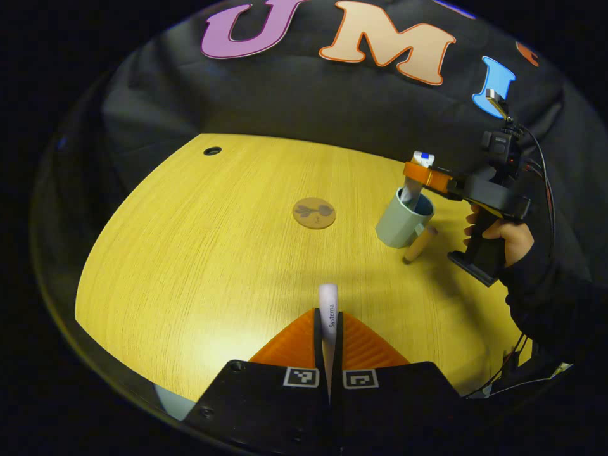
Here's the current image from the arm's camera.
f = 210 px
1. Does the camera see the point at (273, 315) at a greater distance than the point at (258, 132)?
No.
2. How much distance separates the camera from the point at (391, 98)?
~16.4 in.
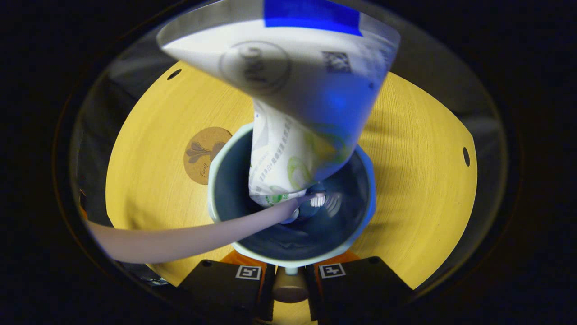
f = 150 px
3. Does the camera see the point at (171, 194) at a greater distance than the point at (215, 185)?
Yes.
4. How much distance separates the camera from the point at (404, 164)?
~6.0 in.
